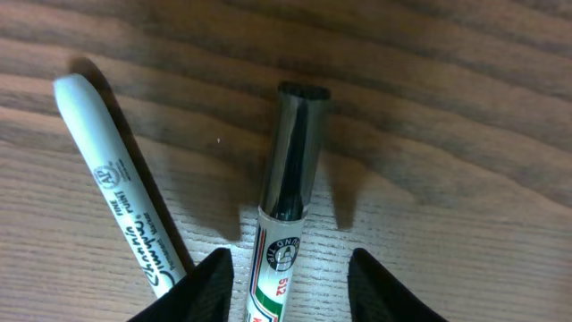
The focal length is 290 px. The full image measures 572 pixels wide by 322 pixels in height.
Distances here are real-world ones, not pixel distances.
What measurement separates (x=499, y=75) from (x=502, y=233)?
0.196 ft

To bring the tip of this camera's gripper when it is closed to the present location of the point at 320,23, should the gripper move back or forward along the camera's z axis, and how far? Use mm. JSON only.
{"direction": "back", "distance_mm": 17}

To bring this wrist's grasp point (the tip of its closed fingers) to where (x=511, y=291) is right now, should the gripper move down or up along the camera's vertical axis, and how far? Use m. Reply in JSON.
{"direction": "down", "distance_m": 0.020}

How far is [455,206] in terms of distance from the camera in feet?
0.336

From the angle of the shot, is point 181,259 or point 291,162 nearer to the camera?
point 291,162

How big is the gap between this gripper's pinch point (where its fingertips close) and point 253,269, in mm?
11

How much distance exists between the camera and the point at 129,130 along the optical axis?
8.9 cm

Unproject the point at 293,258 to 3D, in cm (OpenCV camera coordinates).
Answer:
(0.2, 3.1, 9.4)

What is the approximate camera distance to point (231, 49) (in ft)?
0.265

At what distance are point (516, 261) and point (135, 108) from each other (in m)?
0.149

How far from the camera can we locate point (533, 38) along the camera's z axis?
0.081 metres

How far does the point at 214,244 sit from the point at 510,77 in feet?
0.362

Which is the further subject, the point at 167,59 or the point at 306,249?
the point at 306,249

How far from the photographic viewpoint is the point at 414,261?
11.2 centimetres

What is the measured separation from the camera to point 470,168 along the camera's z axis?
0.317ft

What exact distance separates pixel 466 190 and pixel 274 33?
0.270 ft

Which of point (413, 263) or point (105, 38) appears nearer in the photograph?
point (105, 38)

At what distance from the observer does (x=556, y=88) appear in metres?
0.087

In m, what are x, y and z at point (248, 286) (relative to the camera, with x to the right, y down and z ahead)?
(-0.014, 0.044, 0.102)

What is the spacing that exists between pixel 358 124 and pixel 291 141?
0.95 inches

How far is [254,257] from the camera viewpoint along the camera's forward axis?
9.5cm

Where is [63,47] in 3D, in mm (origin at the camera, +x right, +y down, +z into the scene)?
(-63, -32, 80)

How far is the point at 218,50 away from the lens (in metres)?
0.081

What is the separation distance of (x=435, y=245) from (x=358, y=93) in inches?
2.62

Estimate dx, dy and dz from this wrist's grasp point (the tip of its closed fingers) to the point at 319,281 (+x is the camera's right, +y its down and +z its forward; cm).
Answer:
(1.3, 1.4, 1.9)
